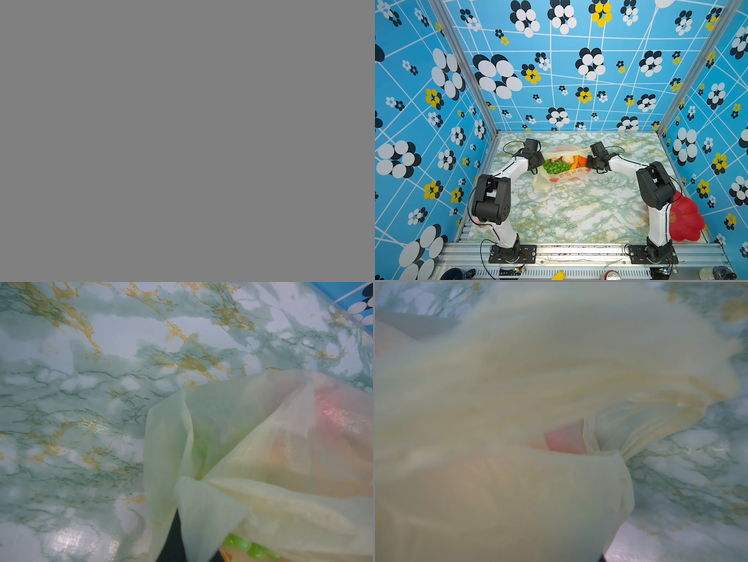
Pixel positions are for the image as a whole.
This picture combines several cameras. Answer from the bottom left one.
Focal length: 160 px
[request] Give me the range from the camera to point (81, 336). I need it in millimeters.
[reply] About 146 mm.
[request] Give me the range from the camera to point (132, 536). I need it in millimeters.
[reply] About 158 mm.
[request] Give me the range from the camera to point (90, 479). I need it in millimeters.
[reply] About 148 mm.
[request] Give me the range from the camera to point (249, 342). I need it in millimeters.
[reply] About 202 mm.
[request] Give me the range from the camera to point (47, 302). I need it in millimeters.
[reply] About 139 mm.
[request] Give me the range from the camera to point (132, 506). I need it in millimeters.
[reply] About 159 mm.
